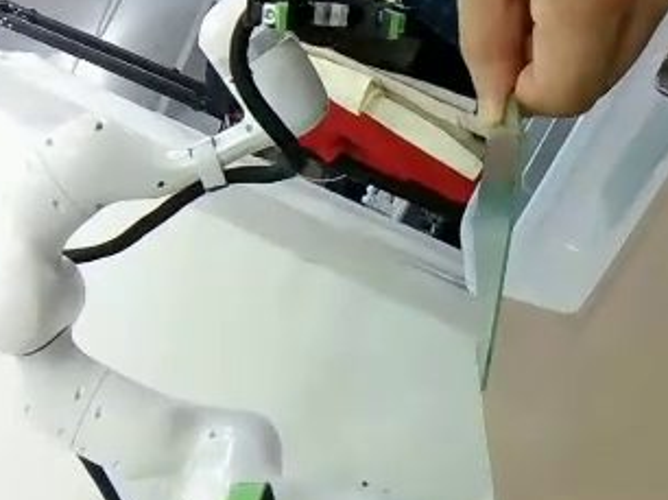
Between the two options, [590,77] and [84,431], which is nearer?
[590,77]

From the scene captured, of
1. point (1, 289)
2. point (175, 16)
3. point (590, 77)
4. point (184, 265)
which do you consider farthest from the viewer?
point (175, 16)

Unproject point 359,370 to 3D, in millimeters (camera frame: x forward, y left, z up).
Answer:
(2022, -61, -309)

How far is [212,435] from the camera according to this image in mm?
912

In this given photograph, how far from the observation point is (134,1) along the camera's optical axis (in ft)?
15.08

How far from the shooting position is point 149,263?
1991 millimetres

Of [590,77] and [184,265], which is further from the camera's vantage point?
[184,265]

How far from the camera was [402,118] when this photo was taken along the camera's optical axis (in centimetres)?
196.5

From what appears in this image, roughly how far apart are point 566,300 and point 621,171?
0.13m

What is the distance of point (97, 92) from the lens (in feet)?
7.40

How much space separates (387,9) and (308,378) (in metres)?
1.46

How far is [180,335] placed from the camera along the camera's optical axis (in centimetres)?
201.1

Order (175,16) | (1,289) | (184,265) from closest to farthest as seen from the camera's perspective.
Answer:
(1,289) < (184,265) < (175,16)

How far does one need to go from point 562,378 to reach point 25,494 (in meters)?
2.22

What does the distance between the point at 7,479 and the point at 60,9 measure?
2.33 metres

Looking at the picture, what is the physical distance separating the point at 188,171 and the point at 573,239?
45.0cm

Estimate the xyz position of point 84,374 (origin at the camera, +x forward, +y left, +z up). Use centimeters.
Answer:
(87.6, 29.2, -14.0)

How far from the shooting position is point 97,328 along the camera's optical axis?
2028 millimetres

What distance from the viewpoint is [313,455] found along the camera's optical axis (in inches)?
79.99

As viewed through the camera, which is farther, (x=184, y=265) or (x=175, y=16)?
(x=175, y=16)

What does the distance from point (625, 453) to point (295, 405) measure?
156.2 cm

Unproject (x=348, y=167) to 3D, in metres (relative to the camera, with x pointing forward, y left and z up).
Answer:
(2.271, -0.038, 0.239)

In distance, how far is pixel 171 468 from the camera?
0.89 metres
